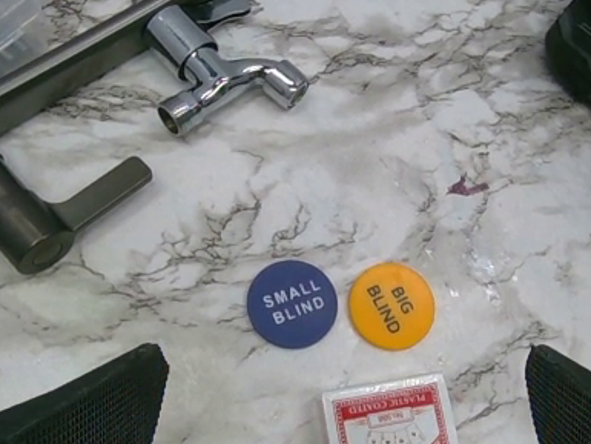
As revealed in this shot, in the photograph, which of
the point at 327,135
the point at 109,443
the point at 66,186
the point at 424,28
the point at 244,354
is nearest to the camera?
the point at 109,443

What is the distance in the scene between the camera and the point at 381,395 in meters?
0.290

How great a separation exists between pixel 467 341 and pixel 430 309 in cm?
2.8

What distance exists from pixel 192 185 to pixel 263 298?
75 mm

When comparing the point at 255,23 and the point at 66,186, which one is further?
the point at 255,23

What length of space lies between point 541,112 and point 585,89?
0.106 ft

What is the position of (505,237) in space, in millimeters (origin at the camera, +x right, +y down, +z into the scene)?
(127, 9, 353)

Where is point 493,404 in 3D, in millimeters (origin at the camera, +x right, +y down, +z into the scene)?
(109, 100, 313)

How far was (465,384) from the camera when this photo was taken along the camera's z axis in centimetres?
31.6

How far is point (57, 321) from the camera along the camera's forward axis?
304 mm

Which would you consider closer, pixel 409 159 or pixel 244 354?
pixel 244 354

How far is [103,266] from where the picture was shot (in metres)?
0.317

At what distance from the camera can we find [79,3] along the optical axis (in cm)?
37.5

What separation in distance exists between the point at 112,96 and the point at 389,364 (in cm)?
21.2

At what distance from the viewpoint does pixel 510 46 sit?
0.409 metres

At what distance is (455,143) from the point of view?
37.4 cm

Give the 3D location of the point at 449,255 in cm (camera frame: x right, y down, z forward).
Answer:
(9.0, 2.0, 34.4)

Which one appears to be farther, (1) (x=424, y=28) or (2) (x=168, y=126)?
(1) (x=424, y=28)

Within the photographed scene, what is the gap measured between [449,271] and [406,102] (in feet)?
0.367

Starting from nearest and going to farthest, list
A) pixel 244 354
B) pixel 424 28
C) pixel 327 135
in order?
pixel 244 354
pixel 327 135
pixel 424 28

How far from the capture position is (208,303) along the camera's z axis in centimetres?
31.6

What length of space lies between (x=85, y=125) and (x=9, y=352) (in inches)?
4.95

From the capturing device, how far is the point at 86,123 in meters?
0.347
